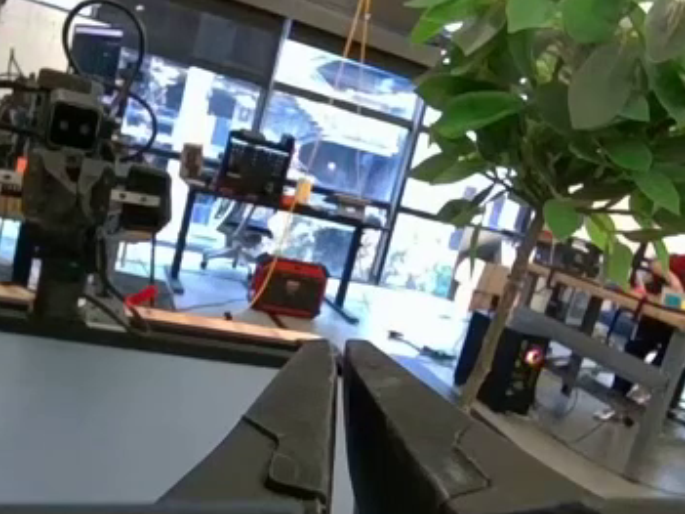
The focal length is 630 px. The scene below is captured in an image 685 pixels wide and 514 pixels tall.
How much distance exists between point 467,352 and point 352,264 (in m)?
1.39

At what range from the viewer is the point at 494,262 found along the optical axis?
189.88 inches

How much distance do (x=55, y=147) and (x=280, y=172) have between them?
3.96 metres

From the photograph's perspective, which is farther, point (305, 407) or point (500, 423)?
point (500, 423)

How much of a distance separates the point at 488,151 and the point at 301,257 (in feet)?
15.20

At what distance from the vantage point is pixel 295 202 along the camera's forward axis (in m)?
4.61

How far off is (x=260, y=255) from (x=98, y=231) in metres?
4.19

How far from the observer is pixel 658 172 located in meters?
0.33

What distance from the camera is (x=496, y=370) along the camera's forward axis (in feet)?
12.58

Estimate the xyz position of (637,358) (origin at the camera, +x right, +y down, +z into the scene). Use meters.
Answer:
(1.498, 0.520, 3.376)

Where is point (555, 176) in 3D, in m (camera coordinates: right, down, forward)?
(0.115, -0.044, 0.359)

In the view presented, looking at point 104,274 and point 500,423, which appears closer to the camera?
point 104,274

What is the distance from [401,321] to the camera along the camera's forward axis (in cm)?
496.4

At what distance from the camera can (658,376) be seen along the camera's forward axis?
324.6cm

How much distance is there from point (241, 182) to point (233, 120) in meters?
0.70

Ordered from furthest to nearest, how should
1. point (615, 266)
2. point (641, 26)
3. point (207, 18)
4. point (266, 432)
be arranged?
point (207, 18), point (615, 266), point (641, 26), point (266, 432)

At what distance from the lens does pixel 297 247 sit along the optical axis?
194.83 inches

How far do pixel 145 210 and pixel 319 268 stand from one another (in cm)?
405.7

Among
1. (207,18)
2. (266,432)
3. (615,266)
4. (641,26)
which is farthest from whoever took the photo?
(207,18)

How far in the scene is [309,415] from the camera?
77mm

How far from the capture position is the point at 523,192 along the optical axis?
36.9 centimetres

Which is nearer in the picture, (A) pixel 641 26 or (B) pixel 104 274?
(A) pixel 641 26

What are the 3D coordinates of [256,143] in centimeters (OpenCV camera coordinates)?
(-60.5, -78.6, 442.7)
